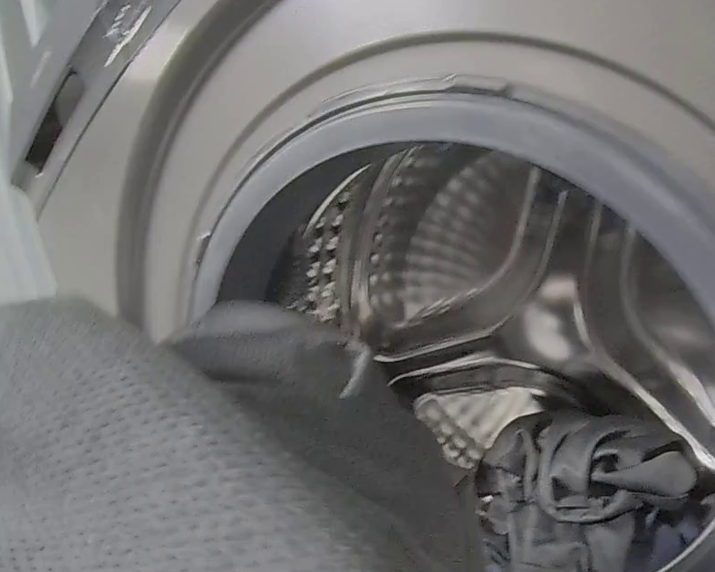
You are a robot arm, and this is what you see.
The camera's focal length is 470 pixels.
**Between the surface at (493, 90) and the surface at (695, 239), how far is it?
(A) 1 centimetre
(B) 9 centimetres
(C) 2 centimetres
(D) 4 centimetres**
(B) 9 centimetres

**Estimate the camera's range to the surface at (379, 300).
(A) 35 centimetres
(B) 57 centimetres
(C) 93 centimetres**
(B) 57 centimetres

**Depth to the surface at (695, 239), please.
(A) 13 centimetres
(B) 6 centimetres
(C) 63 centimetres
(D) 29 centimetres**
(A) 13 centimetres

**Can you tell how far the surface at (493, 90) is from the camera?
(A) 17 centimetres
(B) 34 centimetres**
(A) 17 centimetres

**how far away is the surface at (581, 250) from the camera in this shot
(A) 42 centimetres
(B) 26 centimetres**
(A) 42 centimetres

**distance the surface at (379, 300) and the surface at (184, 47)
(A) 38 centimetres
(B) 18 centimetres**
(A) 38 centimetres

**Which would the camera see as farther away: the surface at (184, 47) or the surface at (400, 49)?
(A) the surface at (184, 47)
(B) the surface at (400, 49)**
(A) the surface at (184, 47)

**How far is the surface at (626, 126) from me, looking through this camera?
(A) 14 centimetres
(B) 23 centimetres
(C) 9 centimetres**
(A) 14 centimetres

